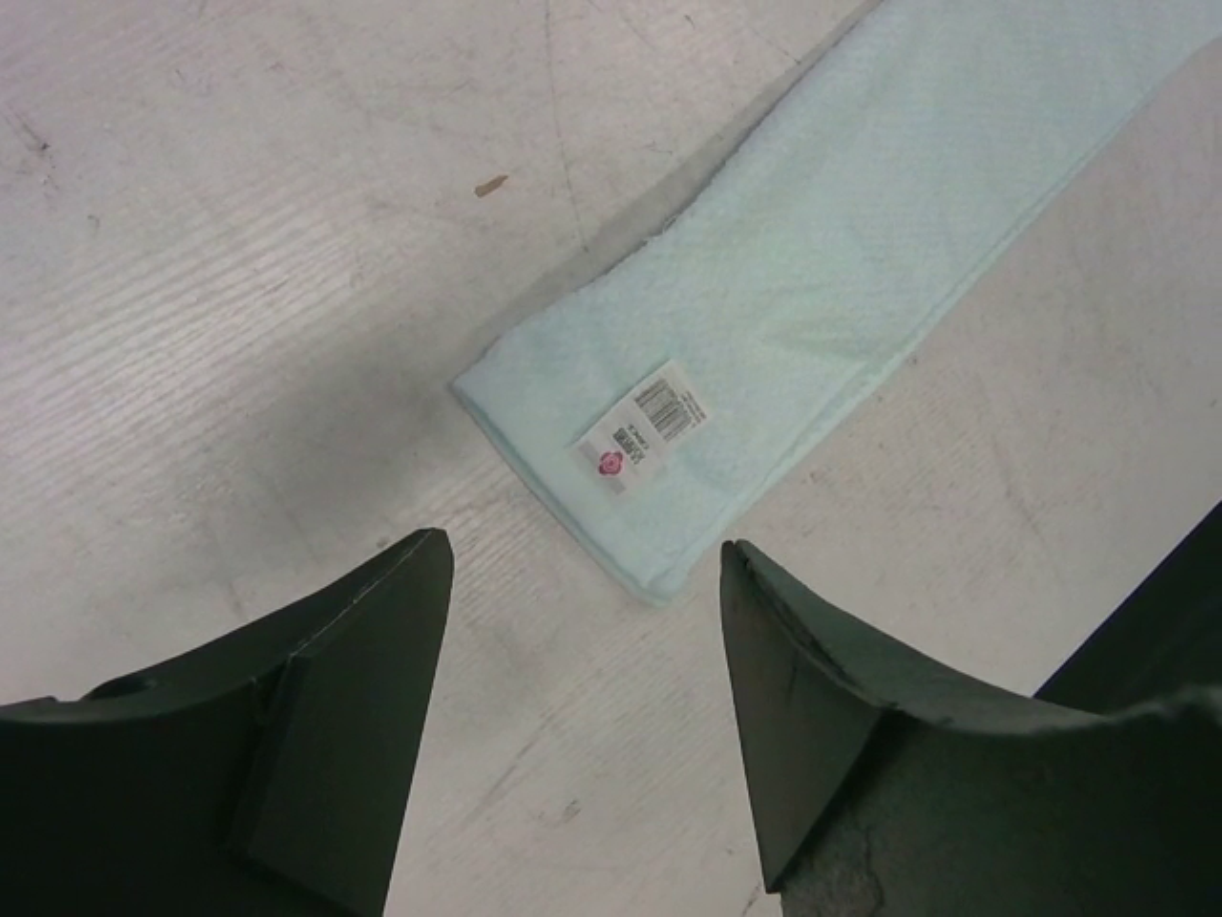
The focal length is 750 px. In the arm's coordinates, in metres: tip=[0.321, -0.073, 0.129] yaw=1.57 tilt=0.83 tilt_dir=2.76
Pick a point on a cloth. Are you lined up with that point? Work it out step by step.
Cloth: pixel (867, 201)
Where the gripper would land if lowered vertically: (469, 476)
Gap right in the picture ≈ 0.163 m
Gap up in the picture ≈ 0.106 m
Picture right, in the arm's axes = (cos(yaw), sin(yaw)) = (cos(1.57), sin(1.57)) = (0.001, 1.000)
Picture up, in the arm's axes = (-sin(yaw), cos(yaw)) = (-1.000, 0.001)
Move = gap right * picture right + gap up * picture up = 0.163 * (0.001, 1.000) + 0.106 * (-1.000, 0.001) = (-0.106, 0.163) m
New position = tip + move = (0.321, -0.073) + (-0.106, 0.163) = (0.215, 0.090) m
Length of the move = sqrt((-0.106)^2 + 0.163^2) = 0.194 m
Lined up (within 0.02 m)? 0.194 >= 0.02, so no
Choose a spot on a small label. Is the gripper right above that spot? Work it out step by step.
Small label: pixel (631, 444)
Where the gripper would land if lowered vertically: (469, 476)
Gap right in the picture ≈ 0.060 m
Gap up in the picture ≈ 0.010 m
Picture right, in the arm's axes = (cos(yaw), sin(yaw)) = (cos(1.57), sin(1.57)) = (0.001, 1.000)
Picture up, in the arm's axes = (-sin(yaw), cos(yaw)) = (-1.000, 0.001)
Move = gap right * picture right + gap up * picture up = 0.060 * (0.001, 1.000) + 0.010 * (-1.000, 0.001) = (-0.010, 0.060) m
New position = tip + move = (0.321, -0.073) + (-0.010, 0.060) = (0.311, -0.013) m
Length of the move = sqrt((-0.010)^2 + 0.060^2) = 0.061 m
Lined up (within 0.02 m)? 0.061 >= 0.02, so no
